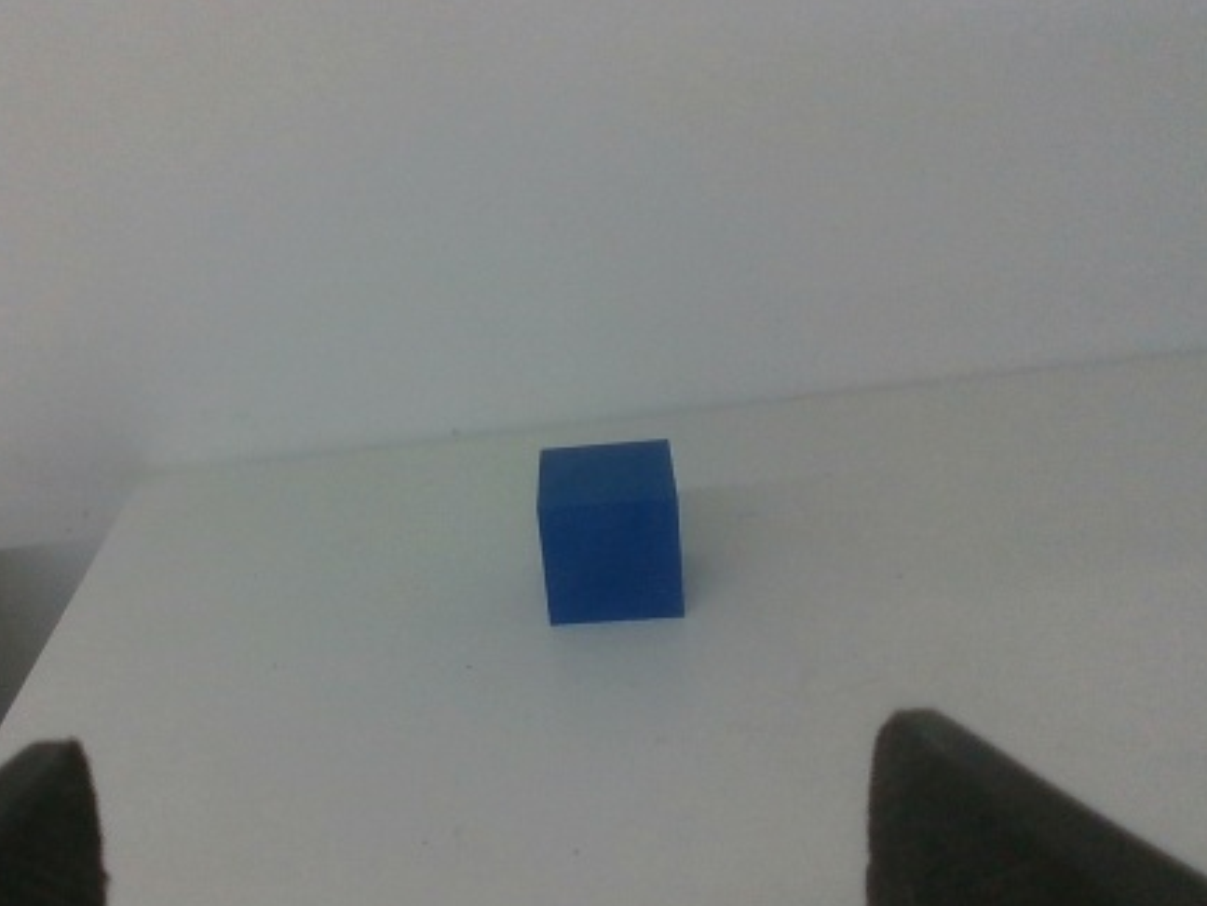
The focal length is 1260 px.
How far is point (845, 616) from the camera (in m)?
0.458
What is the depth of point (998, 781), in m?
0.098
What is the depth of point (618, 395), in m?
0.649
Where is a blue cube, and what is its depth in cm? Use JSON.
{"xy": [610, 538], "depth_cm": 45.7}
